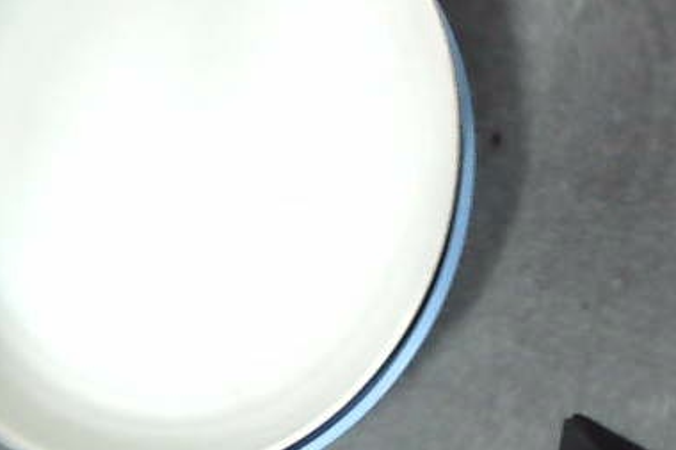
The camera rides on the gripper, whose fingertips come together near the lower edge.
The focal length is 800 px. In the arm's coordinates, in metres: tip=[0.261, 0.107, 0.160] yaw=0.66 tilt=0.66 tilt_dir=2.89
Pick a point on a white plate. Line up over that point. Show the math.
White plate: at (157, 144)
Going straight down, the gripper lands at: (451, 404)
Gap right in the picture ≈ -0.096 m
Gap up in the picture ≈ 0.086 m
Picture right, in the arm's axes = (cos(yaw), sin(yaw)) = (cos(0.66), sin(0.66)) = (0.790, 0.613)
Picture up, in the arm's axes = (-sin(yaw), cos(yaw)) = (-0.613, 0.790)
Move = gap right × picture right + gap up × picture up = -0.096 × (0.790, 0.613) + 0.086 × (-0.613, 0.790) = (-0.129, 0.009) m
New position = tip + move = (0.261, 0.107) + (-0.129, 0.009) = (0.132, 0.116) m
Length of the move = √((-0.129)² + 0.009²) = 0.129 m
Already lined up (within 0.02 m)? 0.129 ≥ 0.02, so no
